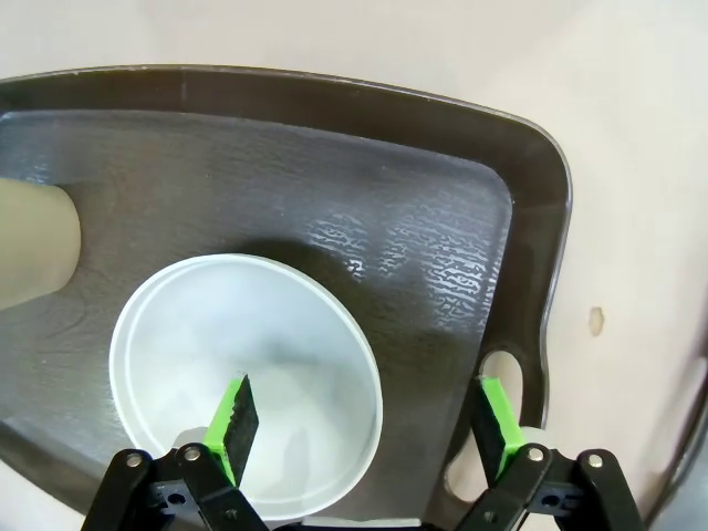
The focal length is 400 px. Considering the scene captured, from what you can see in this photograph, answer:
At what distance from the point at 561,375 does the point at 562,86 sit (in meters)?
0.151

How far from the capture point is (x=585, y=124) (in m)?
0.173

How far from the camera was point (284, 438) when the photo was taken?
17.0cm

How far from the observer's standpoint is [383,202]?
18.3 centimetres

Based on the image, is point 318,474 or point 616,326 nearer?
point 318,474

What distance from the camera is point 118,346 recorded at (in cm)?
15.1

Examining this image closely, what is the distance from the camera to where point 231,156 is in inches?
7.31

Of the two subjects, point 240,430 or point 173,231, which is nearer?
point 240,430

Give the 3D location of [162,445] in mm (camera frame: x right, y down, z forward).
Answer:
(-87, 77, 156)

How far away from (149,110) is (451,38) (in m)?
0.162

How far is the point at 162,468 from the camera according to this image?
0.088 meters

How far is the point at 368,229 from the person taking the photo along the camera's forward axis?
0.607ft

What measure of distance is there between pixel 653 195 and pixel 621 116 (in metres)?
0.046

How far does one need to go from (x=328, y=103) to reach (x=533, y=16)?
0.400 feet

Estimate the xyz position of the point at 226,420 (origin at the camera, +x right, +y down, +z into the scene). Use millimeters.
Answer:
(-38, 43, 110)

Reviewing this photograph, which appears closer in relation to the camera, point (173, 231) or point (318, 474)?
point (318, 474)

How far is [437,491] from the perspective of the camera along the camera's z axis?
0.199 meters
